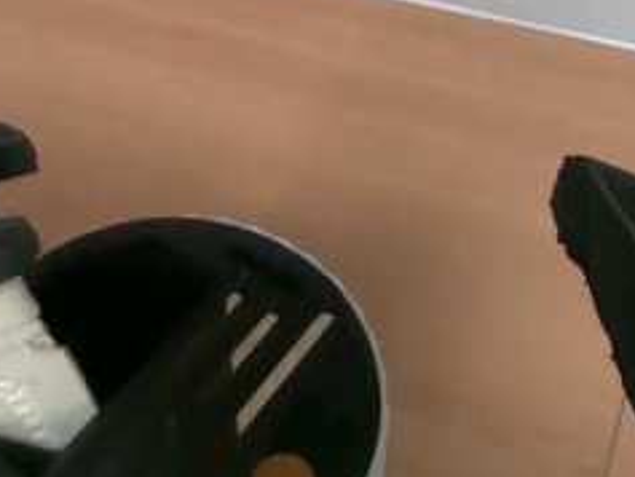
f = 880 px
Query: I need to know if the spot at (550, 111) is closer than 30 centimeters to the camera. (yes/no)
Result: no
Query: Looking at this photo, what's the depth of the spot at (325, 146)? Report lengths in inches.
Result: The spot at (325, 146) sits about 23.1 inches away.
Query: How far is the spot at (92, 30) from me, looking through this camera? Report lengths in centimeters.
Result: Close to 68.0 centimeters.
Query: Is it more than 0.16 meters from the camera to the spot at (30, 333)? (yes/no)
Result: yes
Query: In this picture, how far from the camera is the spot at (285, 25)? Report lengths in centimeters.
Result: 67.4 centimeters, roughly.
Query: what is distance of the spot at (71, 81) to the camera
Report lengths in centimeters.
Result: The camera is 63.8 centimeters from the spot at (71, 81).
